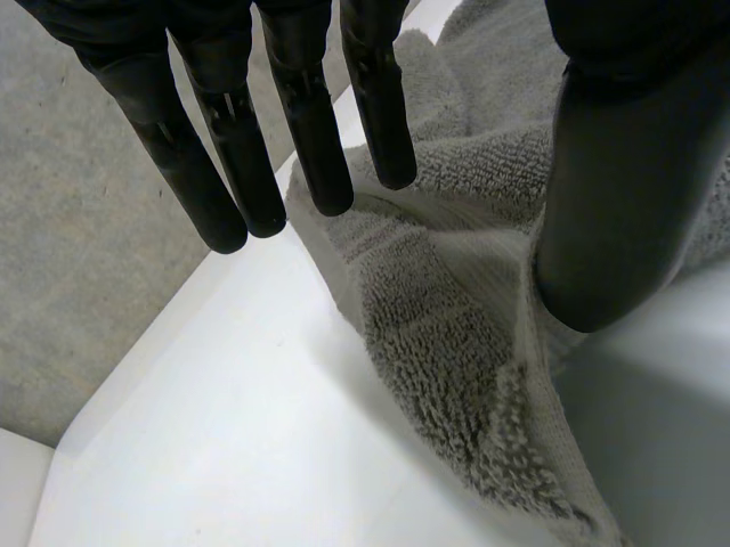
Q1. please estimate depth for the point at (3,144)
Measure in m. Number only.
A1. 0.508

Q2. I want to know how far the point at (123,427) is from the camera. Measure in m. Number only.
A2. 0.417

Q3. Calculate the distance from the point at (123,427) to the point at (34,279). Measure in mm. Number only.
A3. 265

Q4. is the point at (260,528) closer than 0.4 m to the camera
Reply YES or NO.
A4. YES

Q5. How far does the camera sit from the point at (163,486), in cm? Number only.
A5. 28.6

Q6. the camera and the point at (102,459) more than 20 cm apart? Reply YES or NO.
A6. YES

